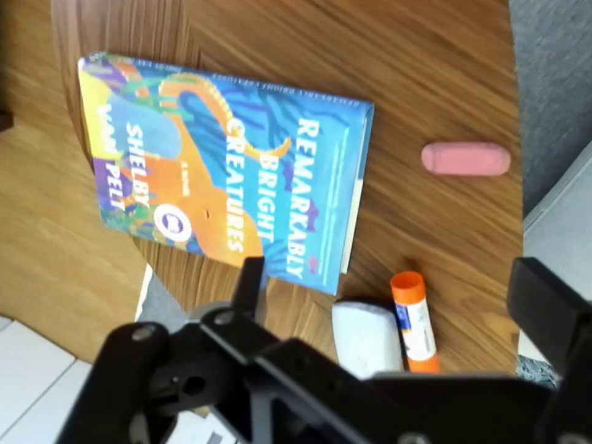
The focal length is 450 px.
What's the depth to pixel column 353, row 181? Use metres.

around 0.321 metres

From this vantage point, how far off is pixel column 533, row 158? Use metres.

around 0.754 metres

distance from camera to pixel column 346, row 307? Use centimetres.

around 39.8 centimetres

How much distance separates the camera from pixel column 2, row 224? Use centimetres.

around 190.8 centimetres

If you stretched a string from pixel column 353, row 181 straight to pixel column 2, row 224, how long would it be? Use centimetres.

around 202.8 centimetres

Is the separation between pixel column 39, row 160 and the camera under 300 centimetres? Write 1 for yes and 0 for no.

1

